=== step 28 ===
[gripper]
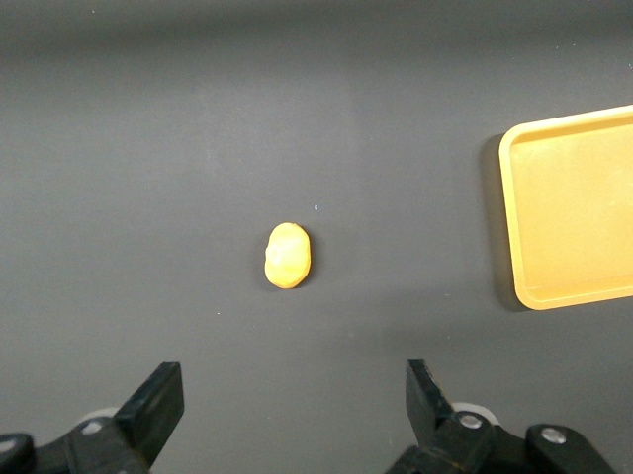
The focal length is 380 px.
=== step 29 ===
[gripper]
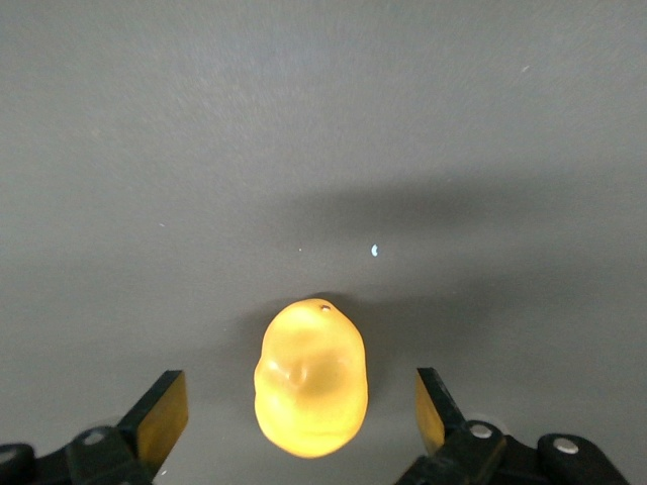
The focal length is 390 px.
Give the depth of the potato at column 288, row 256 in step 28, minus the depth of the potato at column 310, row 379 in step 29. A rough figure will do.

32 centimetres

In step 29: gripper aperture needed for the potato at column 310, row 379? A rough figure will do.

~6 centimetres

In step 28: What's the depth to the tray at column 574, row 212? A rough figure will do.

~55 centimetres

